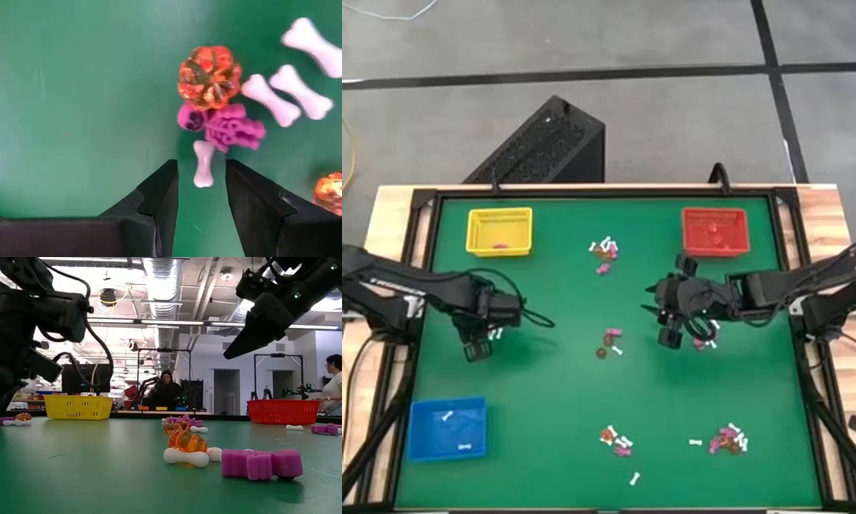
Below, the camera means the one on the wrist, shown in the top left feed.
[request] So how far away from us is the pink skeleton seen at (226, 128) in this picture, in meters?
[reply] 0.095 m
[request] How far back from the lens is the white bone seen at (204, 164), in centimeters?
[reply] 11.0 cm
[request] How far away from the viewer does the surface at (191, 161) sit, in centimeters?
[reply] 11.3 cm
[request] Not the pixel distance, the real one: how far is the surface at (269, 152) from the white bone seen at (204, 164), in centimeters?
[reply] 3.1 cm
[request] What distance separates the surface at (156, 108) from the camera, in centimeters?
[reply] 10.4 cm
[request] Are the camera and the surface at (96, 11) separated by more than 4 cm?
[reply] Yes
